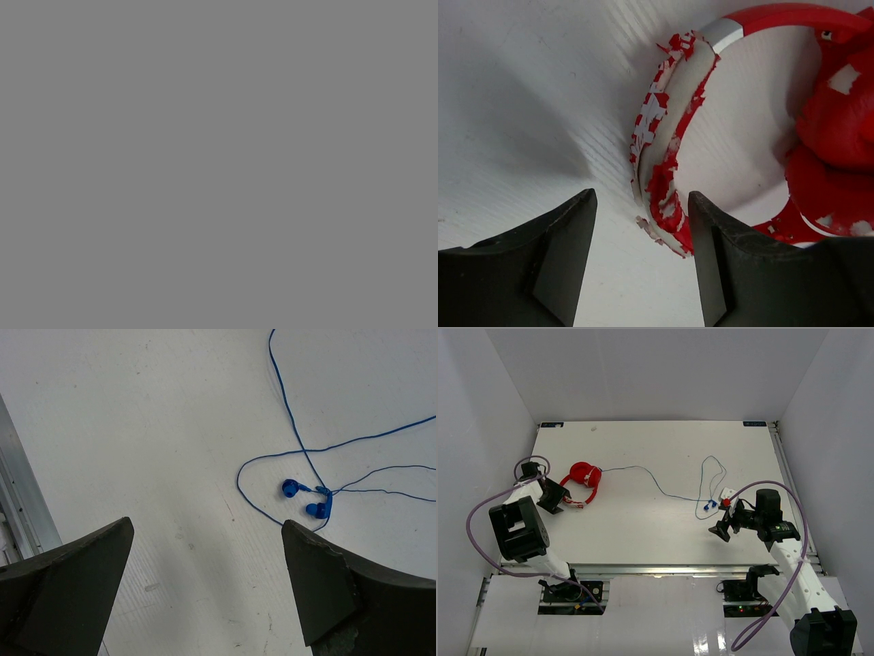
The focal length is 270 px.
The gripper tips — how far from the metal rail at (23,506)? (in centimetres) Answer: It's 20.2 cm.
